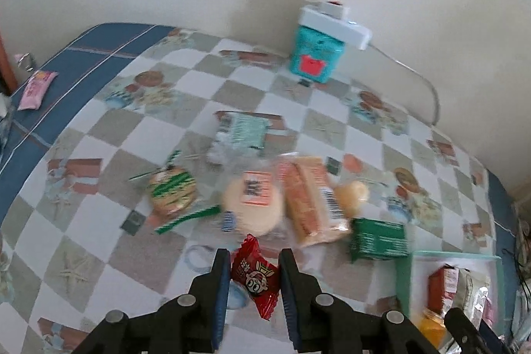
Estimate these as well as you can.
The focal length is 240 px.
which one closer to camera, the small red candy packet near <255, 279> or the dark green packet near <378, 245>?
the small red candy packet

which one closer to camera, the green-striped cake near <172, 191> or the teal box near <315, 54>?
the green-striped cake

which one closer to camera, the round bun near <253, 204> or the pale green packet near <239, 133>?
the round bun

In the real world, how wide is the green-striped cake near <172, 191>? In cm, please.
4.9 centimetres

Camera distance of the orange bread packet near <311, 200>? In cm, please.
22.8 centimetres

